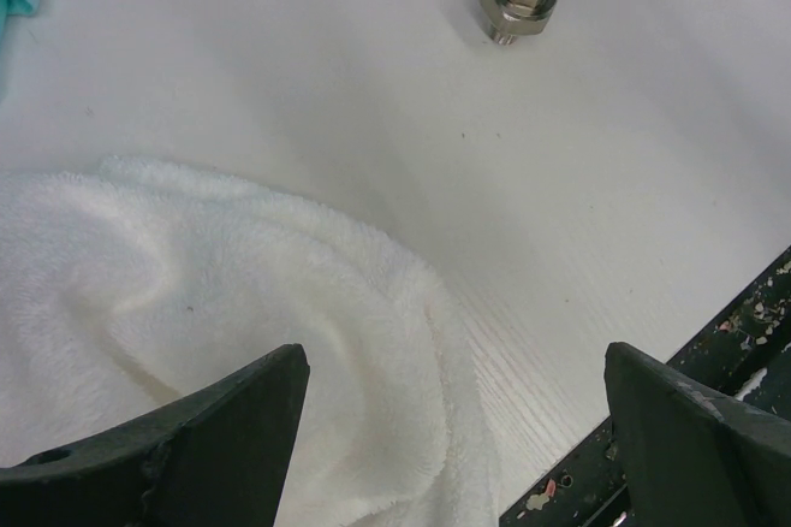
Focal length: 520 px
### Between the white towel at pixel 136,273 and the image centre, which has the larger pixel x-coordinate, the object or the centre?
the centre

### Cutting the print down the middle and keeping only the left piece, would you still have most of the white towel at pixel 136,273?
yes

